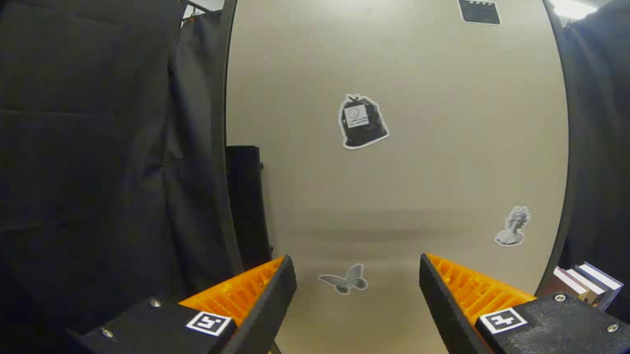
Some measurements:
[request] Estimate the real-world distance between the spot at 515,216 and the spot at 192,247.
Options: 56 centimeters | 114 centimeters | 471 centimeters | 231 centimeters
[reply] 114 centimeters
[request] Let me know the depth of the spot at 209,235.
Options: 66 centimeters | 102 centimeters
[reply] 102 centimeters
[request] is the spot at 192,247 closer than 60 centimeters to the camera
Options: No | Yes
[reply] No
